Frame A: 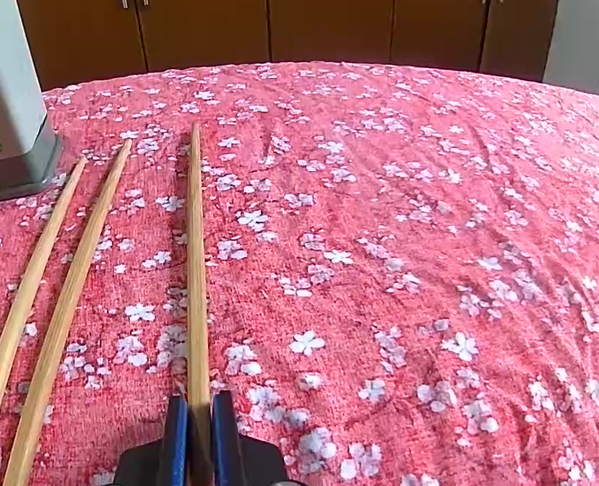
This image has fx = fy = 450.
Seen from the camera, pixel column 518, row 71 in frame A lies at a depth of 1.57 meters.
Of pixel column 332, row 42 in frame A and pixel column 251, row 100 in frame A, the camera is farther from pixel column 332, row 42 in frame A.
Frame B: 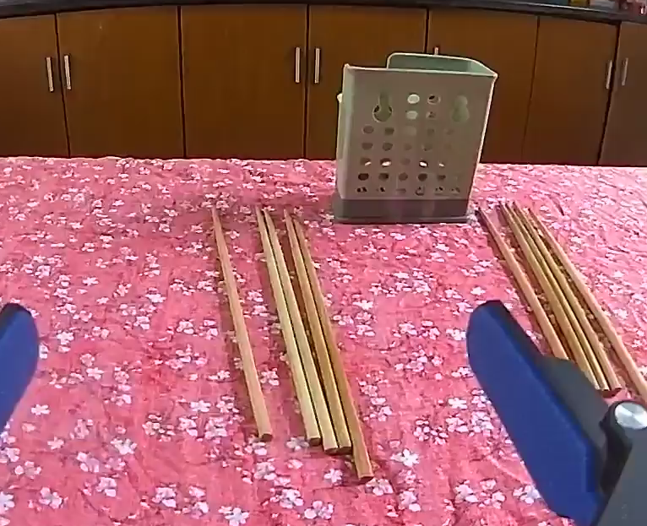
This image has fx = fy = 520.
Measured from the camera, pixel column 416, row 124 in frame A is 0.27 meters away.
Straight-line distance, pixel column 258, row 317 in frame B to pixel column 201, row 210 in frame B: 0.16 meters.
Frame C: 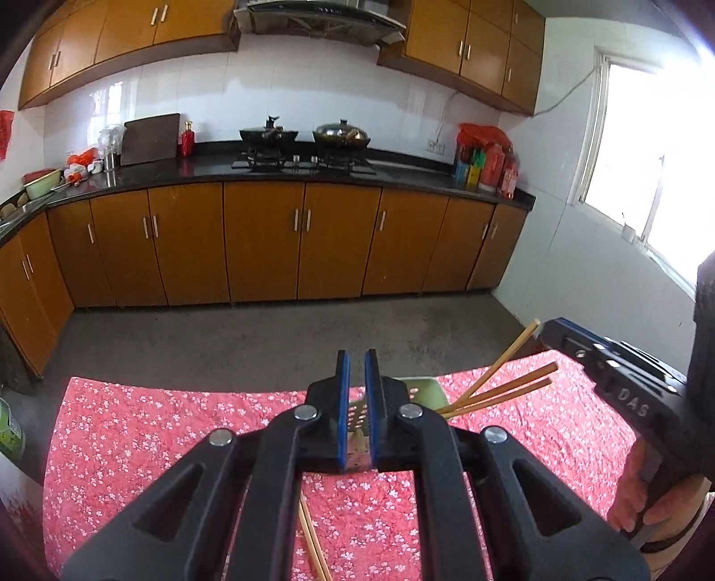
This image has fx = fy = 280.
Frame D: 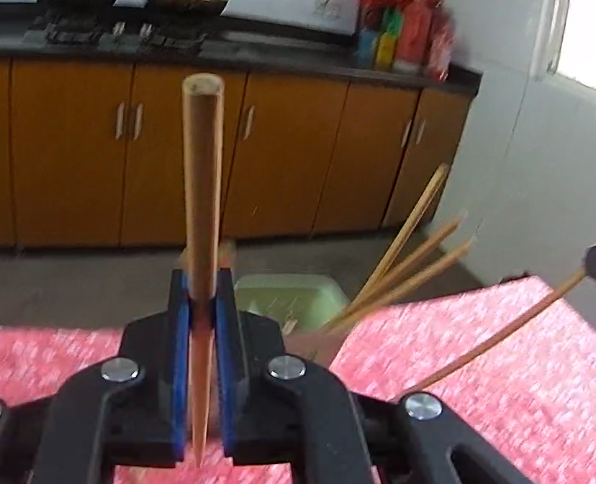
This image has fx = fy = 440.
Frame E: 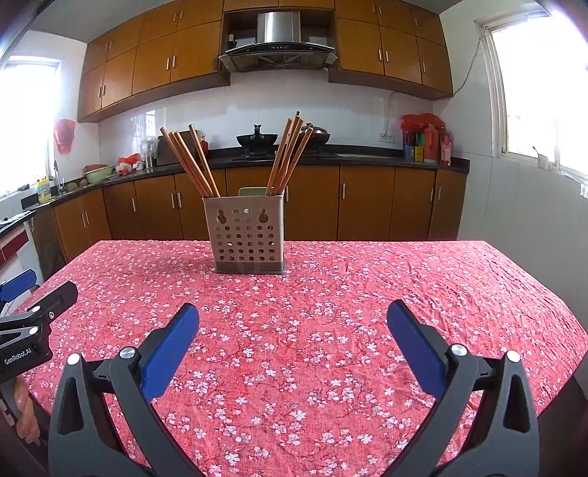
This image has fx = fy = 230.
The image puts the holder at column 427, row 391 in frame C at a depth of 0.30 meters.
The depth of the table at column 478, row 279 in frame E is 0.35 meters.
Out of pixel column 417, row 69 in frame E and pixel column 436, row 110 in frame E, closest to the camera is pixel column 417, row 69 in frame E.
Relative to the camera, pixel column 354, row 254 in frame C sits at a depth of 1.48 meters.
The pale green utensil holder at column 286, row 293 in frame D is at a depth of 0.37 meters.
